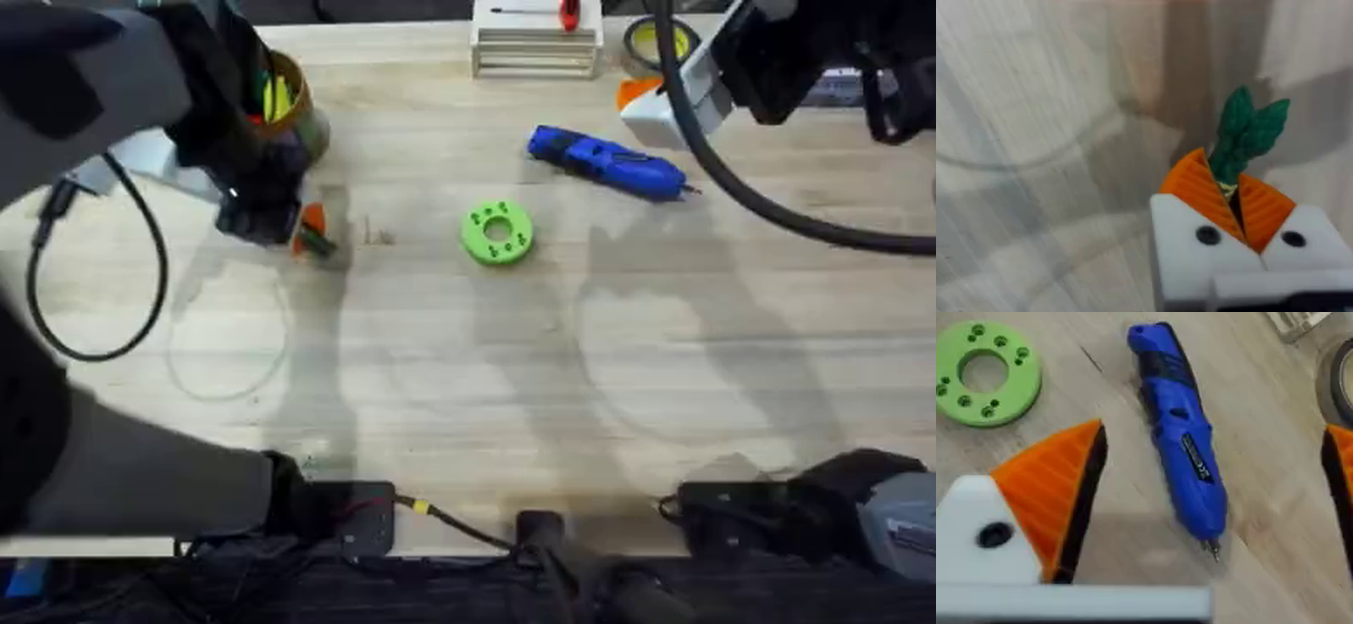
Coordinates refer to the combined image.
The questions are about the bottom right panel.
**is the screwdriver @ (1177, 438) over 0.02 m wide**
yes

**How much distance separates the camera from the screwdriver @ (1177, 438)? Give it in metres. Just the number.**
0.415

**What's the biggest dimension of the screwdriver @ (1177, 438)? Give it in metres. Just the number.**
0.226

